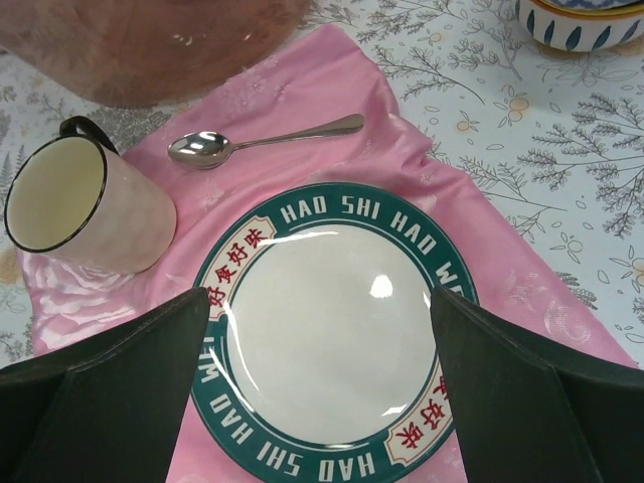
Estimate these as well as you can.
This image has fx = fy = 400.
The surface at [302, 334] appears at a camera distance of 11 in.
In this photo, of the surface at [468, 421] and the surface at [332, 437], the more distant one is the surface at [332, 437].
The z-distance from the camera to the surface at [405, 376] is 10 in.
